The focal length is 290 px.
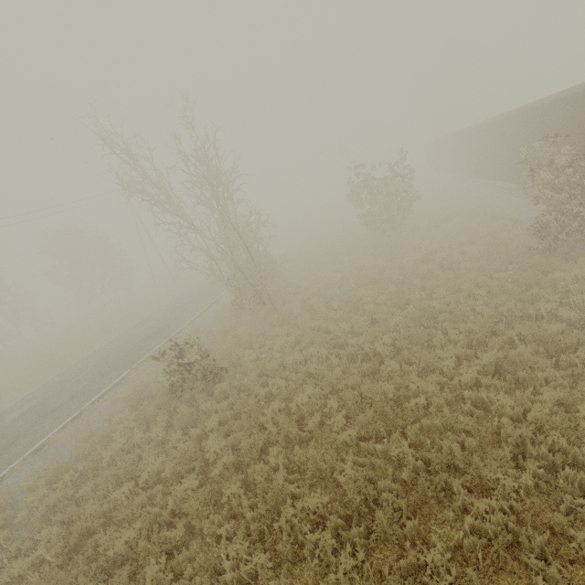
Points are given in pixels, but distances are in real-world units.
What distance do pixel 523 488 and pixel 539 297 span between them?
664 cm

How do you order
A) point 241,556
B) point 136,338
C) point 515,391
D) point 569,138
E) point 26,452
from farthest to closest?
1. point 136,338
2. point 569,138
3. point 26,452
4. point 515,391
5. point 241,556

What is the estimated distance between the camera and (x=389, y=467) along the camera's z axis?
5930mm

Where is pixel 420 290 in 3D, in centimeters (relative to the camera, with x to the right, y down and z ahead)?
(546, -10, 1243)

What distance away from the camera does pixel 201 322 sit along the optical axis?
18.4m

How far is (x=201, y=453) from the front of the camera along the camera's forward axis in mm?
7828

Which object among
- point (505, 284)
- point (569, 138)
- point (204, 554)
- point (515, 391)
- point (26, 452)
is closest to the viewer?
point (204, 554)

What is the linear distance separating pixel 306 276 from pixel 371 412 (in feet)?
44.7

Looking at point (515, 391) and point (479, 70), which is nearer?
point (515, 391)

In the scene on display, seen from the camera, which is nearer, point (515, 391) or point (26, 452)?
point (515, 391)

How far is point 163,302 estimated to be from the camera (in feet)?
93.7

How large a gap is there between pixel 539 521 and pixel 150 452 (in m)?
8.83

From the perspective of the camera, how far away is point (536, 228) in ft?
35.7

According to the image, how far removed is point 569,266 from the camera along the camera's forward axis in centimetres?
953

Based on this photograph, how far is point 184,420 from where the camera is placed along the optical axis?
899cm

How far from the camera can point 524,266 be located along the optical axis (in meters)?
11.3

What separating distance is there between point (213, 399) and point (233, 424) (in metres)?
1.79

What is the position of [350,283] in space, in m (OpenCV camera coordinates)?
(3.21, -0.48, 16.19)

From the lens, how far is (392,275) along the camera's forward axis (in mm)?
13570

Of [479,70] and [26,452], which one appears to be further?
[479,70]

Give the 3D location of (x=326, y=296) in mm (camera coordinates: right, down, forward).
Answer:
(1772, 213, 15117)

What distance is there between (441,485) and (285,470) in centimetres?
303

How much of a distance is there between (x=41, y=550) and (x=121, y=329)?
1922 centimetres
